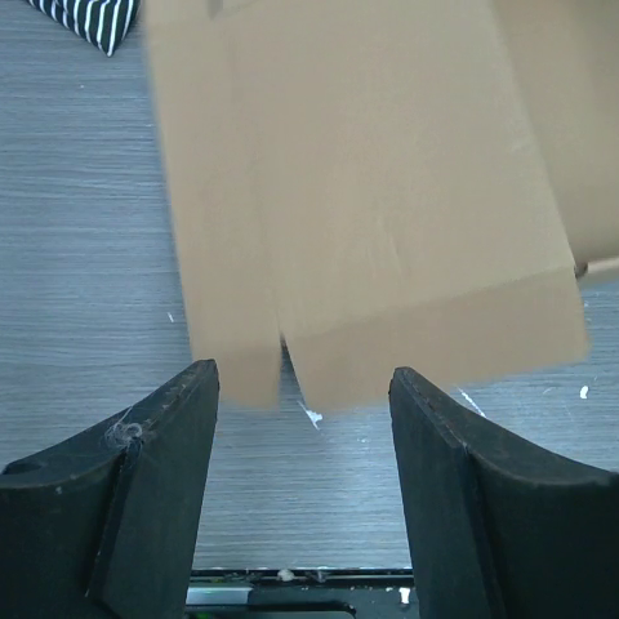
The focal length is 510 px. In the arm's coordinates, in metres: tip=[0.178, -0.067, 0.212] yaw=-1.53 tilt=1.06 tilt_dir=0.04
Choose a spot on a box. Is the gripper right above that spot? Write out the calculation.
Box: at (399, 174)
Spot straight below the gripper: (295, 389)
Error right in the picture ≈ 0.070 m
Error up in the picture ≈ 0.148 m
Picture right, in the arm's axes = (cos(yaw), sin(yaw)) = (cos(-1.53), sin(-1.53)) = (0.041, -0.999)
Picture up, in the arm's axes = (-sin(yaw), cos(yaw)) = (0.999, 0.041)
Move = error right * picture right + error up * picture up = 0.070 * (0.041, -0.999) + 0.148 * (0.999, 0.041) = (0.151, -0.064) m
New position = tip + move = (0.178, -0.067) + (0.151, -0.064) = (0.329, -0.131) m
Distance to move = sqrt(0.151^2 + (-0.064)^2) = 0.164 m
Lined up (within 0.02 m)? 0.164 >= 0.02, so no
